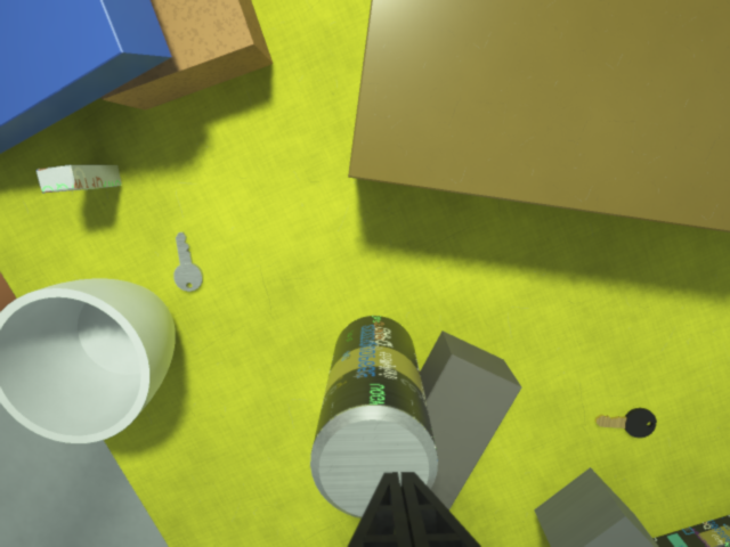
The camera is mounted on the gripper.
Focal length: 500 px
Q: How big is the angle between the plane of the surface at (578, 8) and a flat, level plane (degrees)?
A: 0°
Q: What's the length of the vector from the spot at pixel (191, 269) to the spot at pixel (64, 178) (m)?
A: 0.088 m
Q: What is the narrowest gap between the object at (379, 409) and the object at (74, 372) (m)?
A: 0.095 m
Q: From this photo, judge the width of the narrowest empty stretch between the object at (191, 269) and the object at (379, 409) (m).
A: 0.095 m
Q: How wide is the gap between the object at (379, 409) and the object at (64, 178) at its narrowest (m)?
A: 0.166 m
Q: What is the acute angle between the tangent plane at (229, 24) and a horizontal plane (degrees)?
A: 0°
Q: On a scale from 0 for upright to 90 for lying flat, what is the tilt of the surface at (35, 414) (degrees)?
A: 1°
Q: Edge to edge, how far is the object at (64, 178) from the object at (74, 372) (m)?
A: 0.049 m
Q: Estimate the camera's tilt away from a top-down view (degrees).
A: 12°
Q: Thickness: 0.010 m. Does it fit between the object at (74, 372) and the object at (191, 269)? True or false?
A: true
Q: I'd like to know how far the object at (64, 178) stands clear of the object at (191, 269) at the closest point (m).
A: 0.045 m
